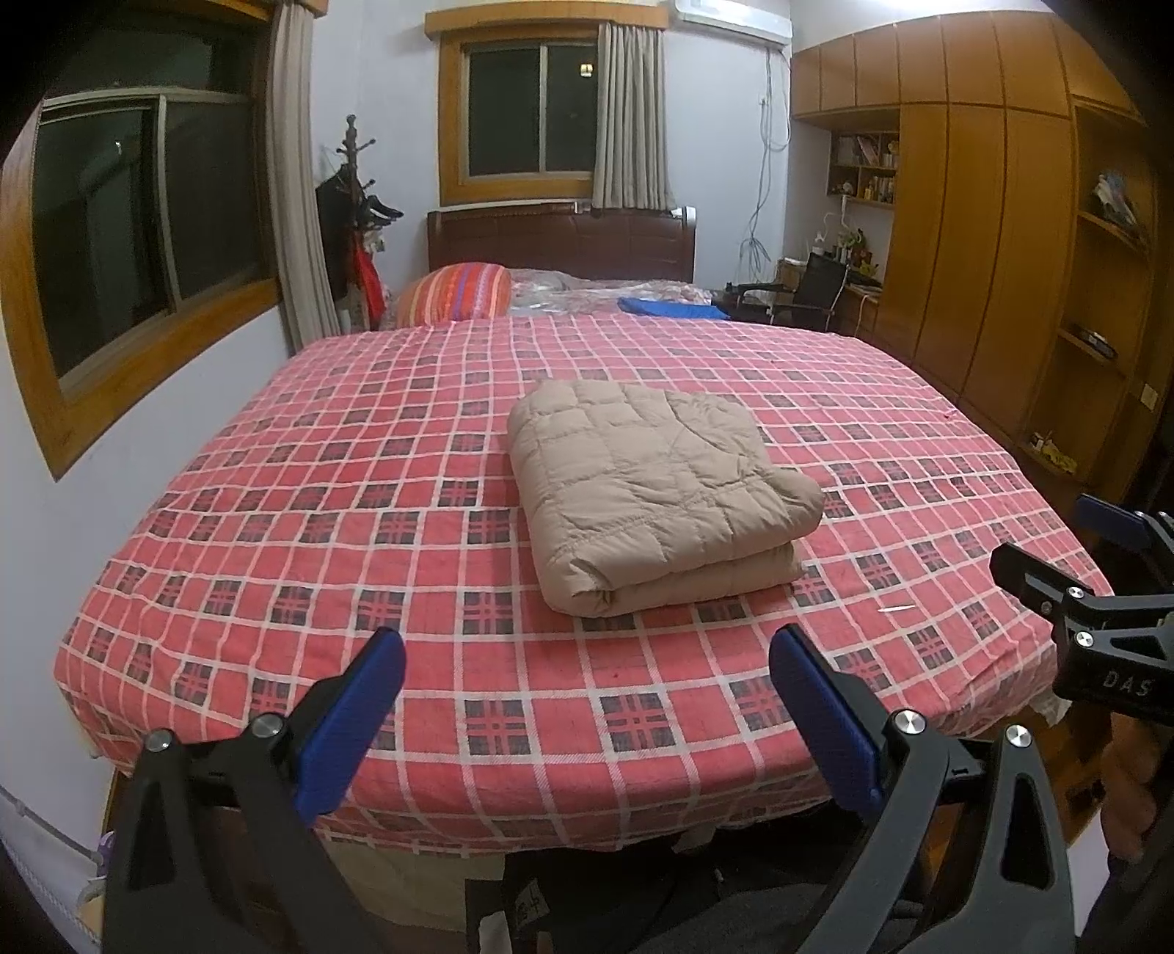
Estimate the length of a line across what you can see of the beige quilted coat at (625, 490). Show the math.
Physical span ≈ 21.5 cm
Edges: (521, 508), (778, 465)
Span in the image = √((778 - 521)² + (508 - 465)²) = 261 px
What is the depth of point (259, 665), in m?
0.28
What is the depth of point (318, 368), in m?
0.82
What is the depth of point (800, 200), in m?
2.89
